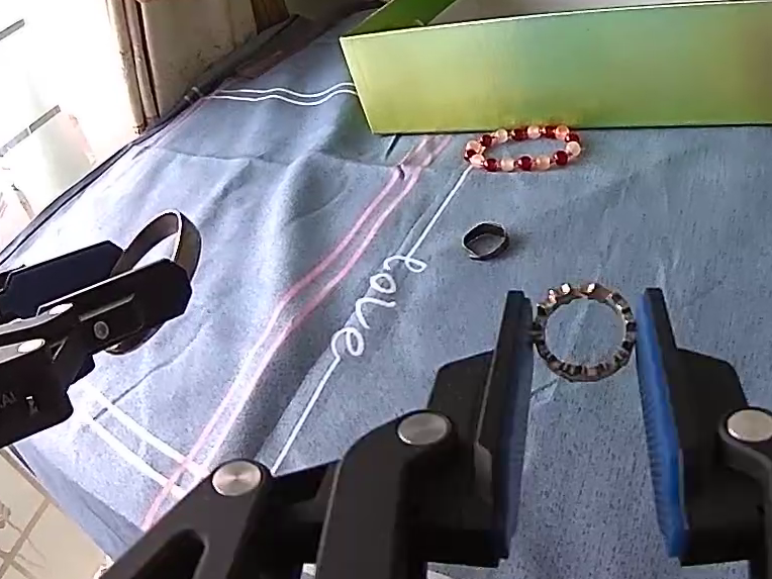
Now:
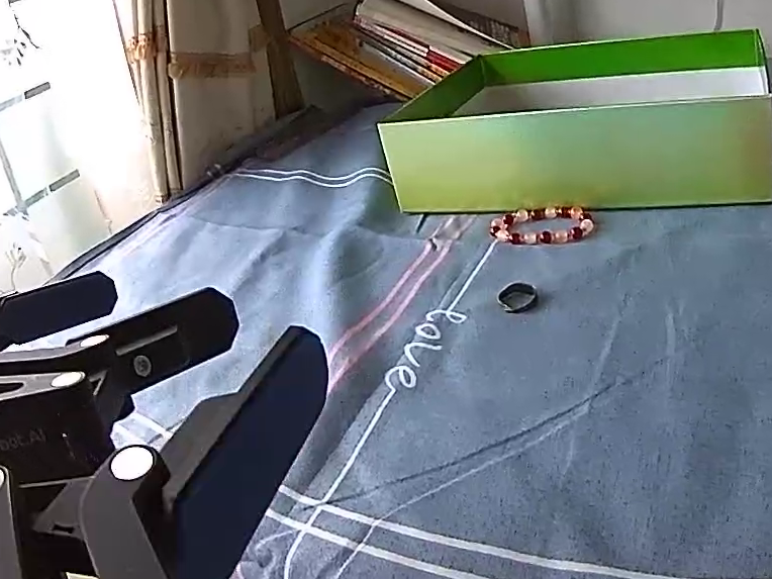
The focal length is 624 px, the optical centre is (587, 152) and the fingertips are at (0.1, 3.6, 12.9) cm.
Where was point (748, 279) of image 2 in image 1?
[757, 224]
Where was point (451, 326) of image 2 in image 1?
[408, 277]
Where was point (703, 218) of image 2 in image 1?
[709, 142]
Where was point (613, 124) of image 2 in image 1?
[607, 30]
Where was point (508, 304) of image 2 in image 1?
[475, 249]
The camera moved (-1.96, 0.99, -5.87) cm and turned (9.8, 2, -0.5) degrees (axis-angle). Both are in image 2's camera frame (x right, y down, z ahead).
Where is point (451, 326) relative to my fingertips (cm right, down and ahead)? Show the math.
Same point in image 1: (408, 277)
Lens distortion: small
Without the rotation = (408, 277) rotated by (-9.8, -2, 0.5) degrees = (373, 393)
Shift in x = 373 - 451 = -78 px
Pixels from centre = 373 - 587 = -214 px
Depth = (focal length * move right - pixels from centre * move ahead) / shift = (624 * (-1.96) - (-214) * (-5.87)) / (-78) = (-1223.04 - 1256.18) / (-78) = -2479.22 / (-78) = 31.8 cm
Right of the camera ~ -7.3 cm
Down from the camera ~ 9.3 cm
From the fingertips = (right, down, depth) - fingertips = (-7.3, 9.3, 31.8) - (0.1, 3.6, 12.9) = (-7.4, 5.7, 18.9) cm
Is that point where the fingertips would close? no
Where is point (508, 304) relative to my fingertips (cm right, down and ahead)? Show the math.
Same point in image 1: (475, 249)
Lens distortion: small
Without the rotation = (475, 249) rotated by (-9.8, -2, 0.5) degrees = (446, 362)
Shift in x = 446 - 508 = -62 px
Pixels from centre = 446 - 587 = -141 px
Depth = (focal length * move right - pixels from centre * move ahead) / shift = (624 * (-1.96) - (-141) * (-5.87)) / (-62) = (-1223.04 - 827.67) / (-62) = -2050.71 / (-62) = 33.1 cm
Right of the camera ~ -4.3 cm
Down from the camera ~ 8.3 cm
From the fingertips = (right, down, depth) - fingertips = (-4.3, 8.3, 33.1) - (0.1, 3.6, 12.9) = (-4.4, 4.7, 20.2) cm
Is that point where the fingertips would close? no
